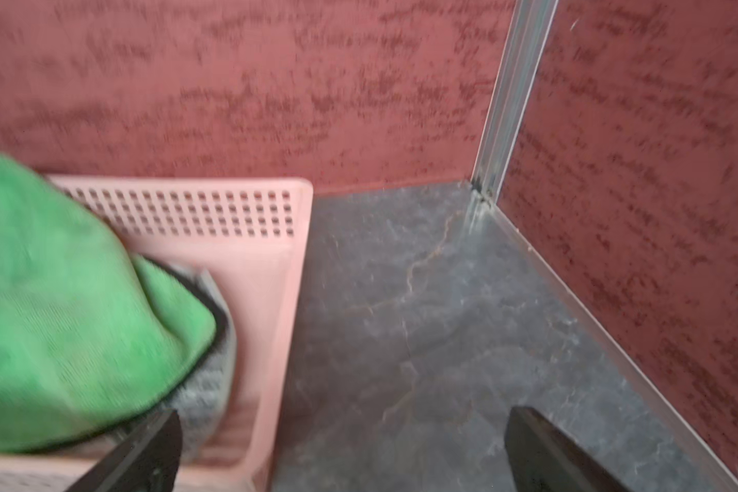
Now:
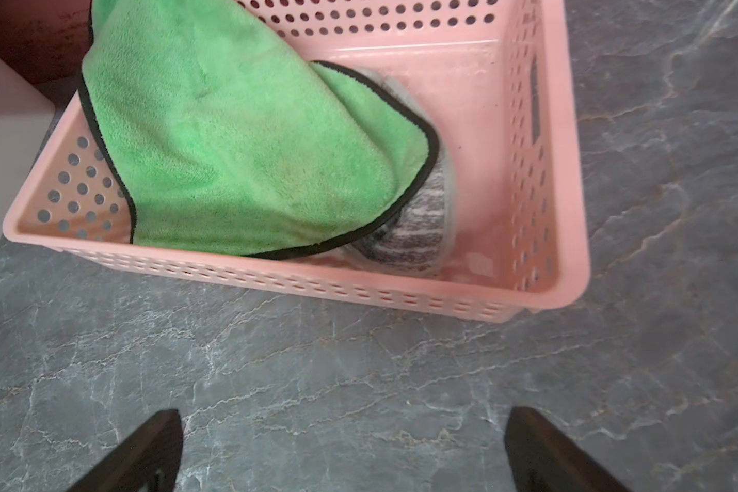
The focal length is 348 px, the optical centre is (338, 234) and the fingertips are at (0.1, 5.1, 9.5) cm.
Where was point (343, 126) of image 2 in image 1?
[138, 314]
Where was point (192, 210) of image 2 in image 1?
out of view
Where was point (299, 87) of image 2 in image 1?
[110, 278]
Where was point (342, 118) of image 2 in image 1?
[139, 307]
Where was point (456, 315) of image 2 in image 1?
out of view
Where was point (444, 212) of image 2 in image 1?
[218, 393]
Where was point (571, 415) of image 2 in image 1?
out of view
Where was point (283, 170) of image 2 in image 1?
[70, 355]
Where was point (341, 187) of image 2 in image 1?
[123, 372]
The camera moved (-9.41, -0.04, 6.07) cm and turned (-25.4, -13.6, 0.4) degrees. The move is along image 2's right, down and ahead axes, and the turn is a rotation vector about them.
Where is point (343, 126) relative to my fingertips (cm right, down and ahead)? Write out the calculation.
In image 1: (138, 314)
Lens distortion: small
With the camera's turn undone = (138, 314) rotated by (25.4, 13.6, -0.4) degrees = (237, 157)
Disparity in x = 237 - 343 = -106 px
Pixels from centre = 237 - 338 = -101 px
Depth = (focal length * move right - pixels from centre * move ahead) / disparity = (348 * (-9.41) - (-101) * 6.07) / (-106) = (-3274.68 - (-613.07)) / (-106) = -2661.61 / (-106) = 25.1 cm
Right of the camera ≈ 0.4 cm
Down from the camera ≈ -7.2 cm
Offset = (right, down, depth) - fingertips = (0.4, -7.2, 25.1) - (0.1, 5.1, 9.5) = (0.3, -12.3, 15.6) cm
Between the fingers? no
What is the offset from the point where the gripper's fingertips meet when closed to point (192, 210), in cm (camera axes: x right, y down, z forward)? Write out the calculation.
In image 1: out of view, so can't triangulate
Depth by eye ≈ 30.1 cm
Right of the camera ≈ -12.7 cm
Down from the camera ≈ -1.9 cm
Offset = (right, down, depth) - fingertips = (-12.7, -1.9, 30.1) - (0.1, 5.1, 9.5) = (-12.8, -7.0, 20.6) cm
Between the fingers? no
